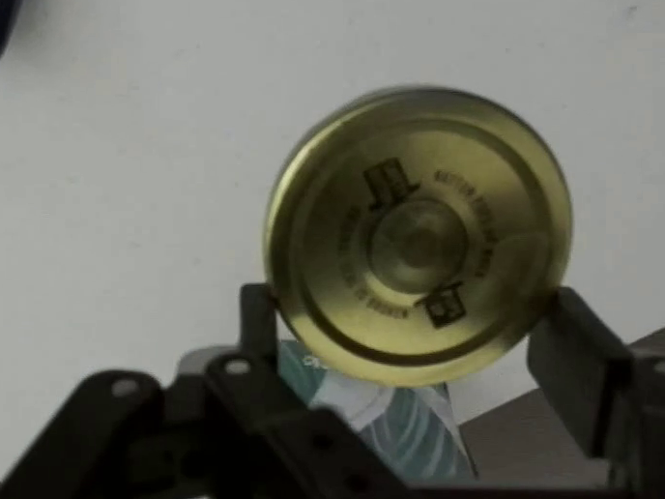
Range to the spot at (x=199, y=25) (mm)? 316 mm.
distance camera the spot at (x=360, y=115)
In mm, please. 147 mm.
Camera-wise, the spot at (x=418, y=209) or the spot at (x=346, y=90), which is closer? The spot at (x=418, y=209).
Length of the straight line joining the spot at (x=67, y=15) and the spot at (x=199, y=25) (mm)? 59 mm.
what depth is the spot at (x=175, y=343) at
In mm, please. 417 mm.
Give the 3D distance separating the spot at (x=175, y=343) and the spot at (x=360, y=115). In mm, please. 299 mm.
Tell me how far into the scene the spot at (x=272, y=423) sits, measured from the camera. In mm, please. 99 mm.
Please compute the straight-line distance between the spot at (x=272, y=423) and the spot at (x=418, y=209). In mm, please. 69 mm.
